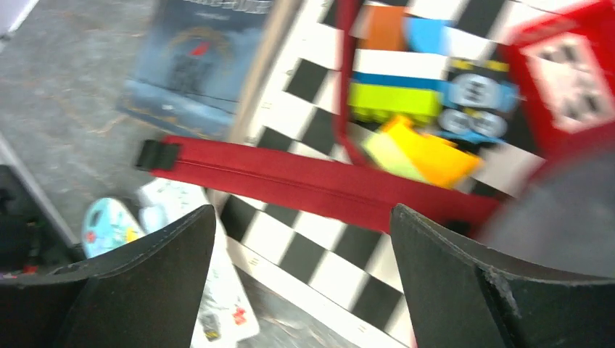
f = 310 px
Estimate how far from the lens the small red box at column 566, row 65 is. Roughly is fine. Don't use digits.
Twenty-four centimetres
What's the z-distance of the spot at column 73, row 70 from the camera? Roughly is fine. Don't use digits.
Thirty-seven centimetres
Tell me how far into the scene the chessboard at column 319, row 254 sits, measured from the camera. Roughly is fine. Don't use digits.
Twenty-eight centimetres
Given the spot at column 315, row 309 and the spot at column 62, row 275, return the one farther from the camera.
The spot at column 315, row 309
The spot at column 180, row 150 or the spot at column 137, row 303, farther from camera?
The spot at column 180, row 150
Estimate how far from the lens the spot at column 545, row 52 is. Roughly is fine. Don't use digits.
Twenty-five centimetres
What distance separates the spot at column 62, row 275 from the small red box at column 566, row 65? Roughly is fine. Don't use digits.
Thirty-three centimetres
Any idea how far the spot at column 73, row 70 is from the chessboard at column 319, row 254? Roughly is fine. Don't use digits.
Thirty-six centimetres
